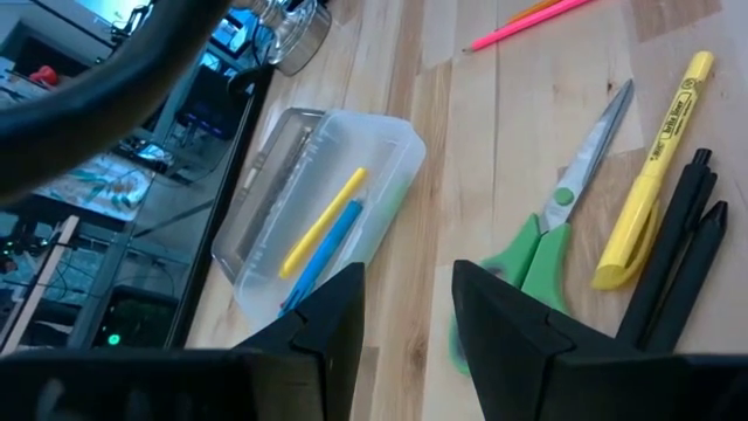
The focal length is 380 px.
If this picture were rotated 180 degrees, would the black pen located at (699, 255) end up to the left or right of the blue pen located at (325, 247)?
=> left
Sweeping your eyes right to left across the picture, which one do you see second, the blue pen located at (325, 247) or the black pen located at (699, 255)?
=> the blue pen
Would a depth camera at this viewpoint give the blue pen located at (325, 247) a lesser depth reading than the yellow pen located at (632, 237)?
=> no
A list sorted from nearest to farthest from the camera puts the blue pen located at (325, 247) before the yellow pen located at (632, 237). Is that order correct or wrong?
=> wrong
